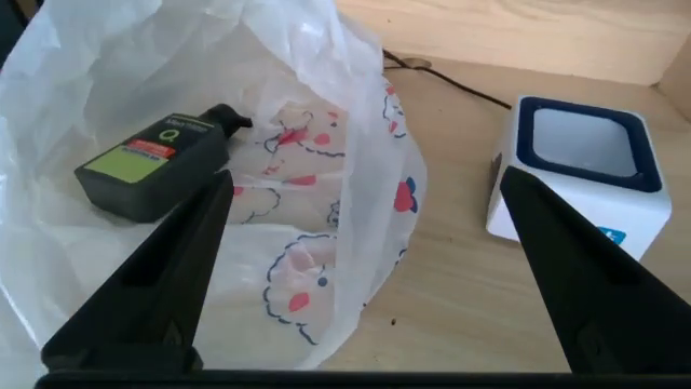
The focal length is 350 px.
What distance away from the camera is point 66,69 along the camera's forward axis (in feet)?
0.67

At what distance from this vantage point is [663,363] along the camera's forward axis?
0.06m

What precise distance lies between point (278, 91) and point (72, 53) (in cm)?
18.2

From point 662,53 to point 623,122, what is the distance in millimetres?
273

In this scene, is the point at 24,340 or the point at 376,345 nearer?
the point at 24,340

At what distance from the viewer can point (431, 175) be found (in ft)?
1.05

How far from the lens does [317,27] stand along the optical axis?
0.32 m

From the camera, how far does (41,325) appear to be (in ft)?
0.51

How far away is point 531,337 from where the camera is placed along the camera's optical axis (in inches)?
8.39

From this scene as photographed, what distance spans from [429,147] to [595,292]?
285 mm

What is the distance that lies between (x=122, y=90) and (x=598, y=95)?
532 millimetres

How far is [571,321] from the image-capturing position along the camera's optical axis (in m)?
0.09

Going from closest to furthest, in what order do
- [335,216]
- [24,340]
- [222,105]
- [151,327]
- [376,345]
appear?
[151,327], [24,340], [376,345], [335,216], [222,105]

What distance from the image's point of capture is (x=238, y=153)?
1.097 ft

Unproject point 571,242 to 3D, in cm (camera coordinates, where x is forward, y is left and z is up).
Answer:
(8.7, -5.7, -1.1)

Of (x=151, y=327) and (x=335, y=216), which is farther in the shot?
(x=335, y=216)

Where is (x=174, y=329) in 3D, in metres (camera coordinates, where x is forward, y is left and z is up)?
(0.078, 0.038, -0.029)

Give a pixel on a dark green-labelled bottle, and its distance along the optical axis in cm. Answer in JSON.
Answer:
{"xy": [151, 161], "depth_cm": 27.0}
